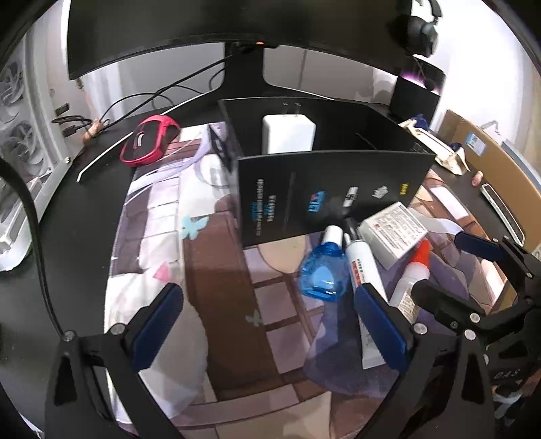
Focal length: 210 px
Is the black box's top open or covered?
open

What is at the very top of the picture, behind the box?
It is a black monitor on a stand.

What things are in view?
A black box, a monitor, a patterned mat, a small blue-capped bottle, white tubes, white blocks, a red object, cables, a cardboard box and black gripper fingers are in view.

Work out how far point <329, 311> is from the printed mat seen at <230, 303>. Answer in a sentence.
My estimate is 6.3 centimetres.

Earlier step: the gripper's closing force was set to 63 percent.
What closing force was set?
The closing force was set to 63 percent.

